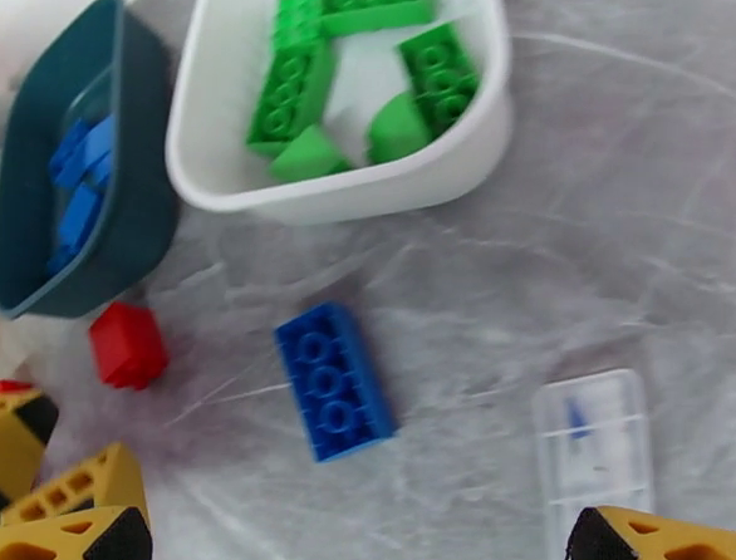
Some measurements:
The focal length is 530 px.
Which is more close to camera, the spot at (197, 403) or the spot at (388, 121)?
The spot at (388, 121).

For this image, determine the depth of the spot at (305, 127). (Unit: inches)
10.4 inches.

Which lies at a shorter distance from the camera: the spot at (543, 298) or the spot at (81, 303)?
The spot at (543, 298).

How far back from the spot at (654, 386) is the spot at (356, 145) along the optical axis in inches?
3.2 inches.

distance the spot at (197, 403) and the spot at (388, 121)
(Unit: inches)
7.1 inches.

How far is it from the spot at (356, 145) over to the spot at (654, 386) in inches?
7.2 inches.

